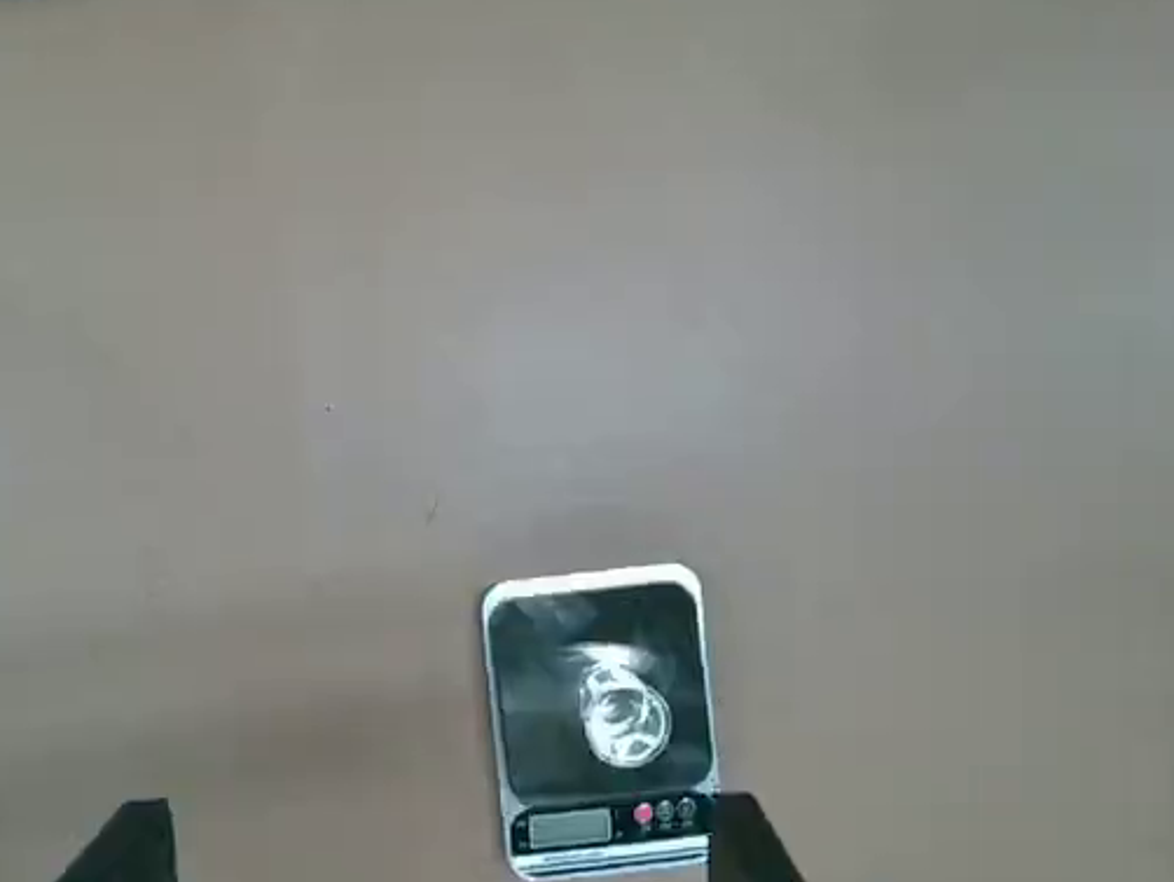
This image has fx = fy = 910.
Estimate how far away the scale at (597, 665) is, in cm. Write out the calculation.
Real span ≈ 20.1 cm
Edge pixels: (588, 574), (617, 872)
Apparent span = √((617 - 588)² + (872 - 574)²) = 299 px
Distance = focal length × real span / apparent span = 910 × 20.1 / 299 = 61.2 cm
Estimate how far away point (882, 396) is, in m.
0.62
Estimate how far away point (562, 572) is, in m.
0.62
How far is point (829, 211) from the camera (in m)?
0.62
